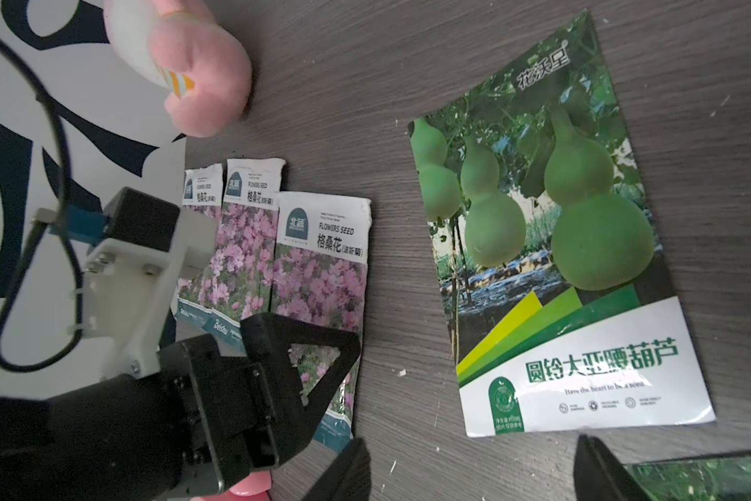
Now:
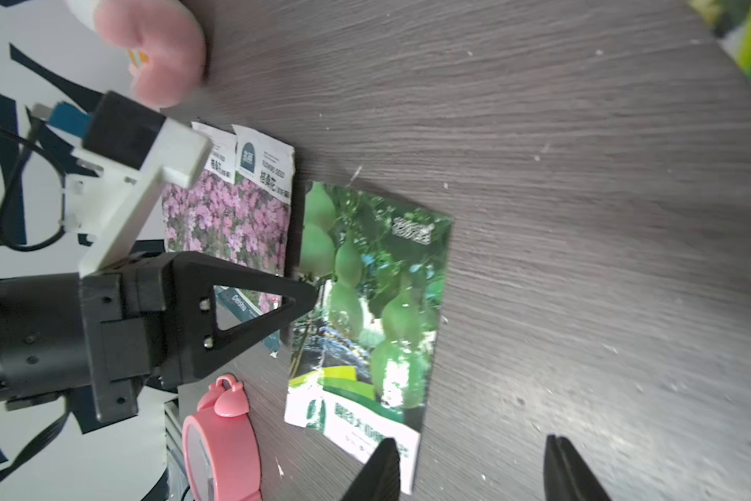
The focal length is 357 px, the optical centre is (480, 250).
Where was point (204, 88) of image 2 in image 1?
[245, 121]
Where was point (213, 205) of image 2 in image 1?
[247, 242]
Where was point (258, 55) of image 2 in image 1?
[316, 76]
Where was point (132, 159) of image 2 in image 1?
moved
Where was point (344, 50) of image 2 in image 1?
[431, 50]
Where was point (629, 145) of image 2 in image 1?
out of view
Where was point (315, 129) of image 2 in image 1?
[388, 136]
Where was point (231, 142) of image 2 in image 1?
[276, 168]
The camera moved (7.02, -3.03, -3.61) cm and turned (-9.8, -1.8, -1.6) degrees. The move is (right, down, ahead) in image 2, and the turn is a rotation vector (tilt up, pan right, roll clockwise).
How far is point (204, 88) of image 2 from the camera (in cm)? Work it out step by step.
In image 1: (245, 121)
Lens distortion: small, but non-square pixels can throw off triangulation
Estimated depth ≈ 38.7 cm
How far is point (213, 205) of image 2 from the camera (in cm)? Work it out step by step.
In image 1: (247, 242)
Lens distortion: small
Corrected for the turn = (247, 242) rotated by (9.8, 1.8, 1.6) degrees = (259, 174)
Disparity in x = 259 - 213 = 46 px
Pixels from centre = 259 - 480 = -221 px
Depth = (focal length * move right - pixels from centre * move ahead) / disparity = (357 * 7.02 - (-221) * (-3.61)) / 46 = (2506.14 - 797.81) / 46 = 1708.33 / 46 = 37.1 cm
